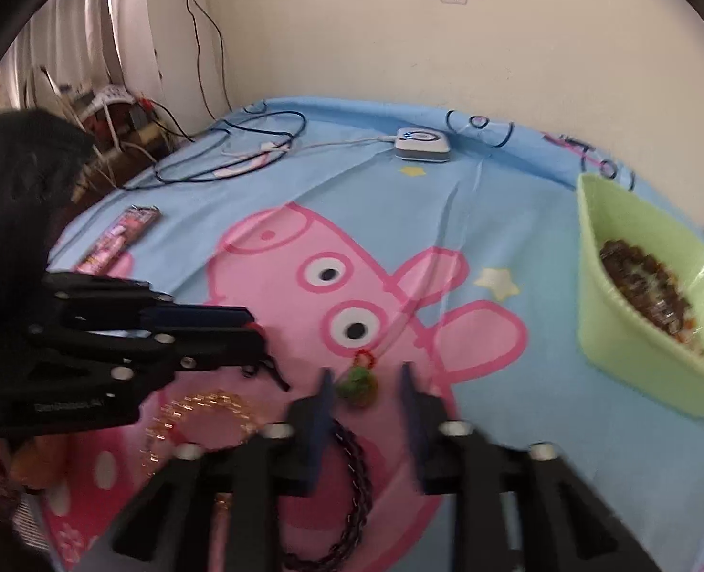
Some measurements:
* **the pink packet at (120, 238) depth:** 9.3 inches
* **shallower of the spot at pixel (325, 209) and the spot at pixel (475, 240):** The spot at pixel (475, 240)
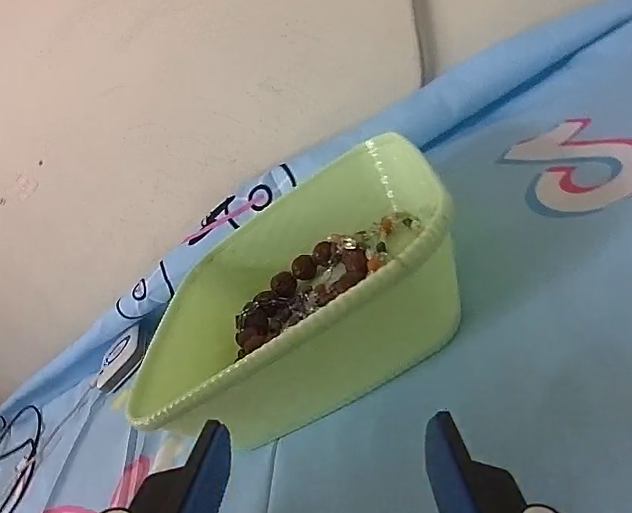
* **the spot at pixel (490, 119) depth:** 13.2 inches
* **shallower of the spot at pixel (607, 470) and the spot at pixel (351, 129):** The spot at pixel (607, 470)
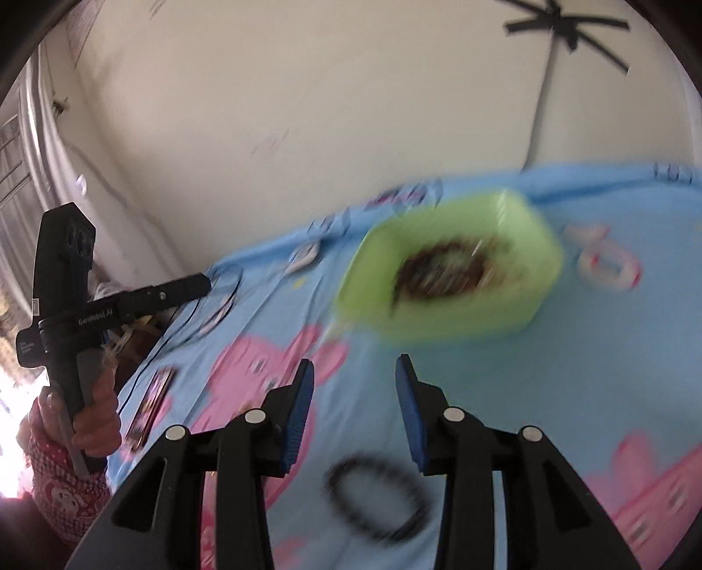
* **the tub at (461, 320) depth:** 6.7 inches
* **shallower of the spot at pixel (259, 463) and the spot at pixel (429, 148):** The spot at pixel (259, 463)
